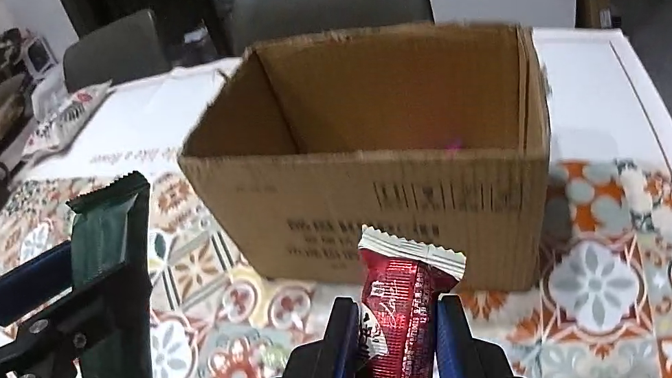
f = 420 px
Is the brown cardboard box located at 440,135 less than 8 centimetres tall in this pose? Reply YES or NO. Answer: NO
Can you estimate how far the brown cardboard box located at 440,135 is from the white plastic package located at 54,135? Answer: about 73.5 centimetres
